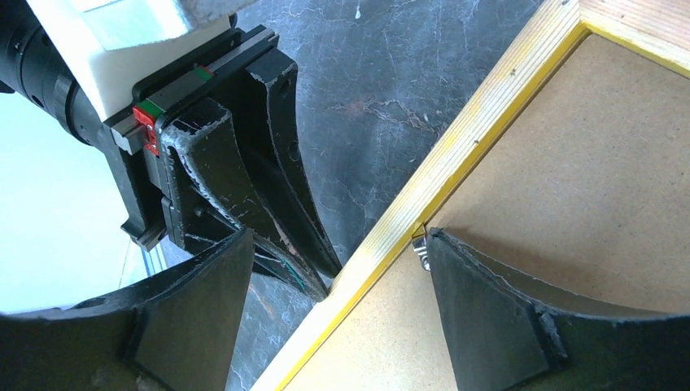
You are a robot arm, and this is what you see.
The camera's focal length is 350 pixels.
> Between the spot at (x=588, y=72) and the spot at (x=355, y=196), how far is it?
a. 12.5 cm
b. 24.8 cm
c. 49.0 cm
a
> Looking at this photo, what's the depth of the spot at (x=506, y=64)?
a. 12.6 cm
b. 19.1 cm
a
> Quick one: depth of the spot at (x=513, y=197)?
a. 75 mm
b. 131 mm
b
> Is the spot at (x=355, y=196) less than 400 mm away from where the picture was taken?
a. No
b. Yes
b
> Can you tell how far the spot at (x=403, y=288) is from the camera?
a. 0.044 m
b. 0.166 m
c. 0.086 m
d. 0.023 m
b
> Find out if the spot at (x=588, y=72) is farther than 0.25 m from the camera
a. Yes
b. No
b
